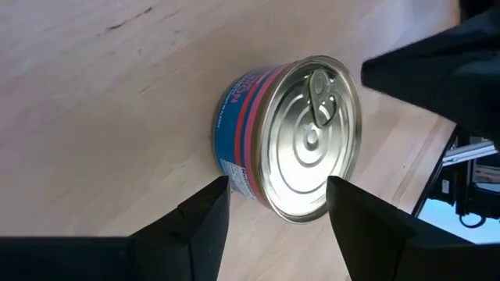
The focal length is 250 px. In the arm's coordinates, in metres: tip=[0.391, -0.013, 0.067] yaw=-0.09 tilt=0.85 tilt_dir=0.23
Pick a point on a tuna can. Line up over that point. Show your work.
Tuna can: pixel (287, 122)
Where the gripper would land: (259, 184)
Gap right in the picture ≈ 0.015 m
Gap up in the picture ≈ 0.028 m
Picture right, in the arm's axes = (cos(yaw), sin(yaw)) = (cos(-0.09), sin(-0.09)) = (0.996, -0.090)
Picture up, in the arm's axes = (-sin(yaw), cos(yaw)) = (0.090, 0.996)
Move = gap right × picture right + gap up × picture up = 0.015 × (0.996, -0.090) + 0.028 × (0.090, 0.996) = (0.017, 0.027) m
Target = tip + move = (0.391, -0.013) + (0.017, 0.027) = (0.408, 0.014) m
Length of the move = √(0.017² + 0.027²) = 0.032 m
Lined up before the move (within 0.02 m)? 0.032 ≥ 0.02, so no
